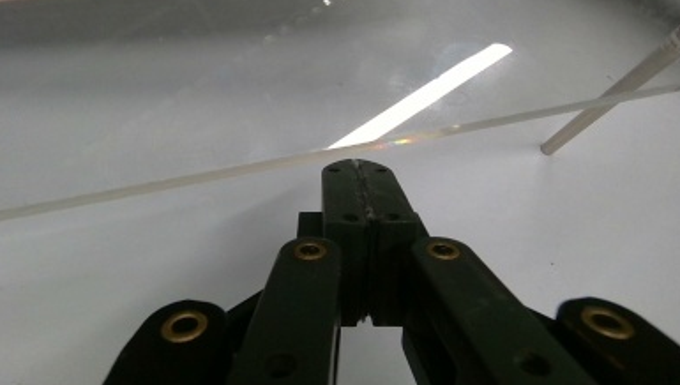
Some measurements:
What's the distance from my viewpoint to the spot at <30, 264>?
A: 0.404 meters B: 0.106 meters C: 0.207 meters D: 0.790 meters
B

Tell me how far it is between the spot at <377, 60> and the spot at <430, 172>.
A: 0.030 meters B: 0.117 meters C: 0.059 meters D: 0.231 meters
C

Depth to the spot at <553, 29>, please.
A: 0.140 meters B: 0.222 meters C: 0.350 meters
B

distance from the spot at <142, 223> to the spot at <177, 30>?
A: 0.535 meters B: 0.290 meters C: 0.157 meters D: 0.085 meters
D

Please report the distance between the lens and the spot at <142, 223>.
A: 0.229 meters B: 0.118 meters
B

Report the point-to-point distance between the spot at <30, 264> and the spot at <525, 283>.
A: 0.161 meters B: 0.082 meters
A

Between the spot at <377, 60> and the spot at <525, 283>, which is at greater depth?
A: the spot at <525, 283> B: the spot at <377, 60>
B

